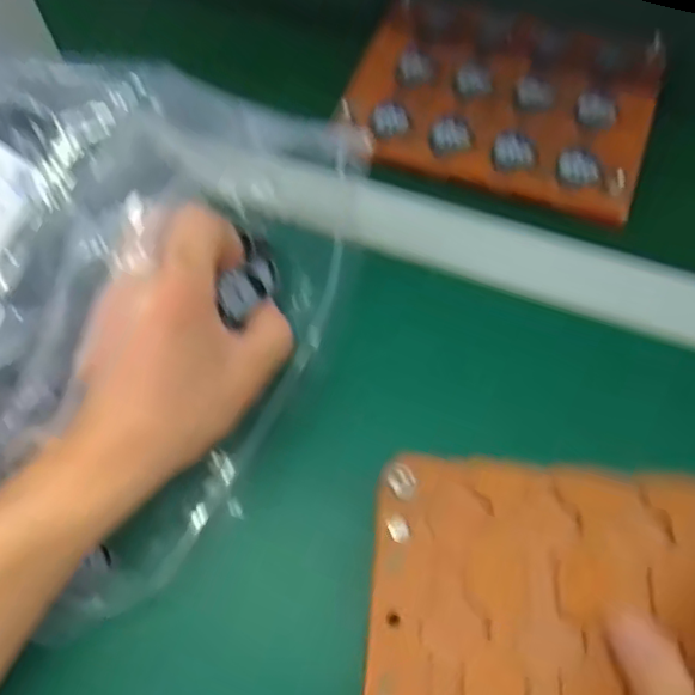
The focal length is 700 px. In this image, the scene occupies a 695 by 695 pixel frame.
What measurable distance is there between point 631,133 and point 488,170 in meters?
0.089

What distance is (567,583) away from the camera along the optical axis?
31.2 centimetres

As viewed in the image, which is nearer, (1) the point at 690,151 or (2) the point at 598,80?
(2) the point at 598,80

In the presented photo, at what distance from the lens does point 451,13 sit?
48.6cm

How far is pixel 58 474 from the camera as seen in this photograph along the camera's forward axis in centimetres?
28.9

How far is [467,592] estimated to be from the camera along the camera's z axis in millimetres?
315

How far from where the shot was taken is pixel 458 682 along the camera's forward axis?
300mm

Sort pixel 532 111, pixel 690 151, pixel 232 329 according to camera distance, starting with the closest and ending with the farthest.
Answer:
pixel 232 329, pixel 532 111, pixel 690 151

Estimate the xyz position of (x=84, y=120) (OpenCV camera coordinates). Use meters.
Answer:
(-0.120, -0.104, 0.320)

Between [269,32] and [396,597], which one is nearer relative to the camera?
[396,597]

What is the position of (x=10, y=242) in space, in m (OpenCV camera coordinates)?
(-0.148, -0.046, 0.305)

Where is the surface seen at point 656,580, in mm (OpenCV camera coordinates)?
(133, 100, 305)

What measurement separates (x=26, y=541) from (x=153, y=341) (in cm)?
9.5

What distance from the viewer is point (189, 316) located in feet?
0.984

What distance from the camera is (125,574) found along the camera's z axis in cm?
32.8

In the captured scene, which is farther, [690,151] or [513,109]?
[690,151]

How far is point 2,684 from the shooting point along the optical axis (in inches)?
11.72

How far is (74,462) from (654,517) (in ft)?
0.849

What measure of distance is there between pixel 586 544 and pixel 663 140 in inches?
17.04

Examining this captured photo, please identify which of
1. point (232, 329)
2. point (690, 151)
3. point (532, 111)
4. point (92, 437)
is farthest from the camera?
point (690, 151)

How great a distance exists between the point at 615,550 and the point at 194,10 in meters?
0.540

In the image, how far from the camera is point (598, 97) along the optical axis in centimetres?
45.2

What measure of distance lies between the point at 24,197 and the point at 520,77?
0.319 m
